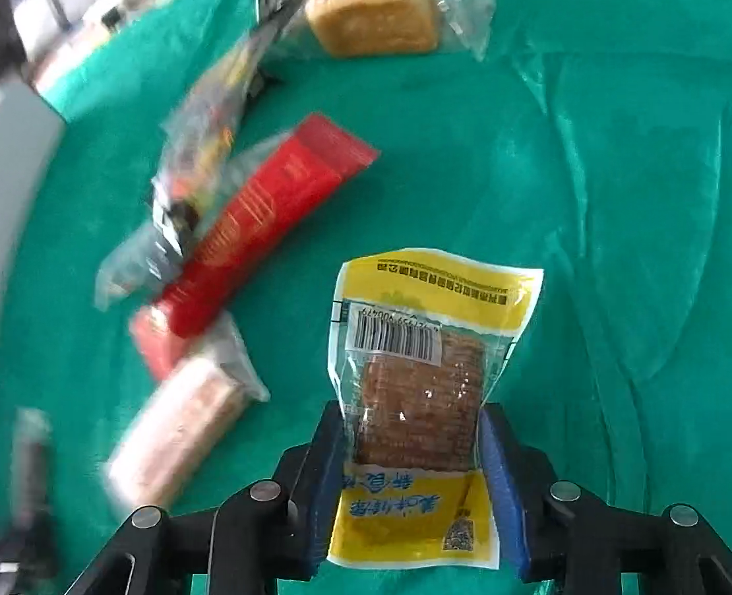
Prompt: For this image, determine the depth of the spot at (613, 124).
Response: 15.4 cm

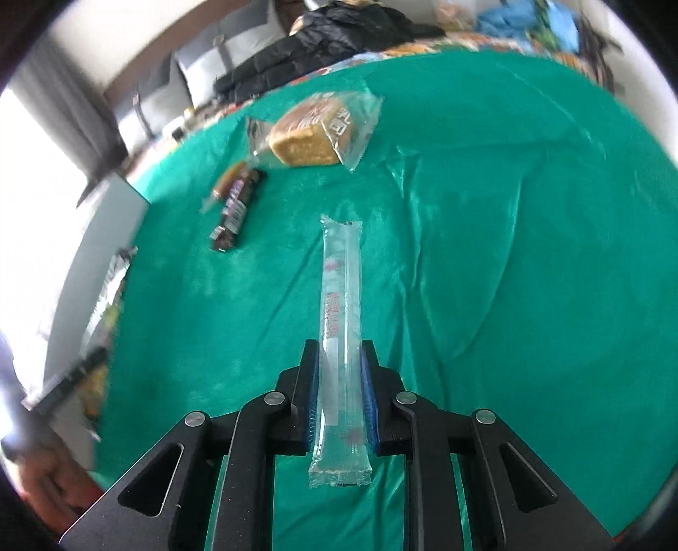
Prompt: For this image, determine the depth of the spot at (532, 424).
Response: 9.6 cm

